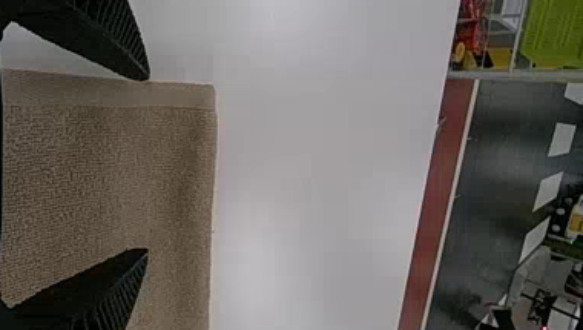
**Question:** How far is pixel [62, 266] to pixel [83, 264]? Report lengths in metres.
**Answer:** about 0.01 m

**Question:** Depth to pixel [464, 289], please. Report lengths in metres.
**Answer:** about 3.79 m

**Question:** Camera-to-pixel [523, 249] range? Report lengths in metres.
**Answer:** about 5.64 m

